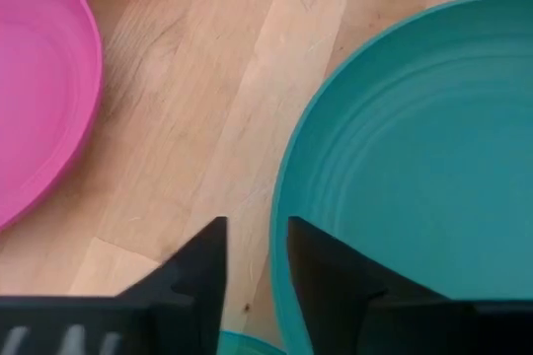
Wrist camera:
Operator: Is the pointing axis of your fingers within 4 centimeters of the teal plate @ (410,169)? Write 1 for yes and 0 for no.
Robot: 0
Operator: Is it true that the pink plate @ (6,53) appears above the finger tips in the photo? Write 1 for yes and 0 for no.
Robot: 1.
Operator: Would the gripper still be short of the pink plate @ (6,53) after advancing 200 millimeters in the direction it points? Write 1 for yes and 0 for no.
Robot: 0
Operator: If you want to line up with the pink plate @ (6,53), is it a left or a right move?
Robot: Left.
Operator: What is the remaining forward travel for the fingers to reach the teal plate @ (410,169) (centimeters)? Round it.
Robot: 6 centimeters.
